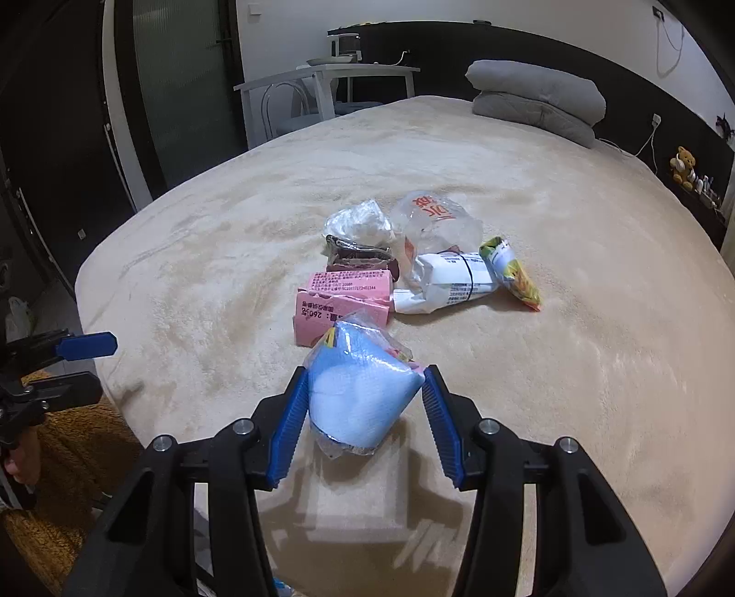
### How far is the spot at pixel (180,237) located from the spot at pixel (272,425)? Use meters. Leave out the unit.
0.322

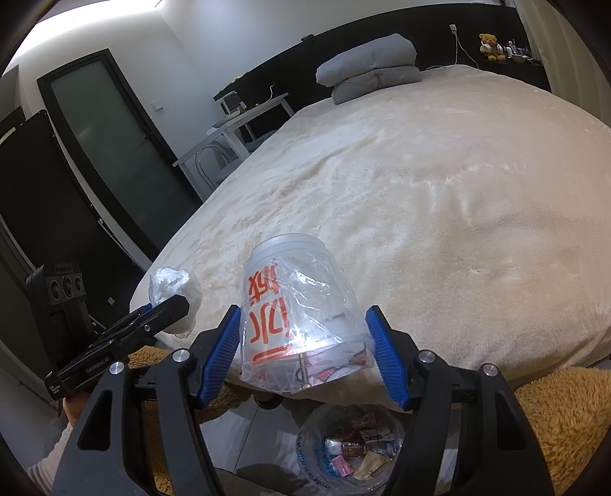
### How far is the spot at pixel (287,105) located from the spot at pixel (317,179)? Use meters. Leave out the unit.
1.776

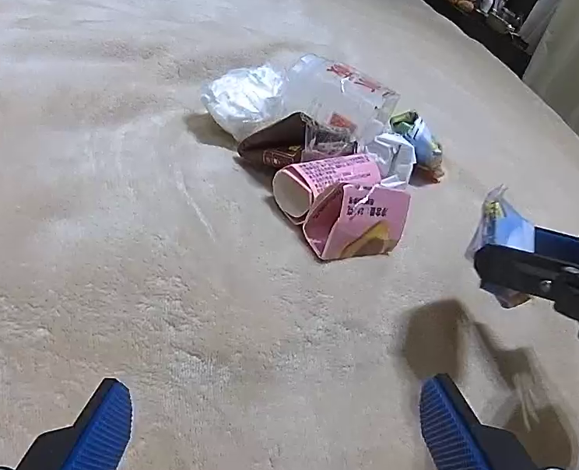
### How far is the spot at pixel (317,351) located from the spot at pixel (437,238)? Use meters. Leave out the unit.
0.147

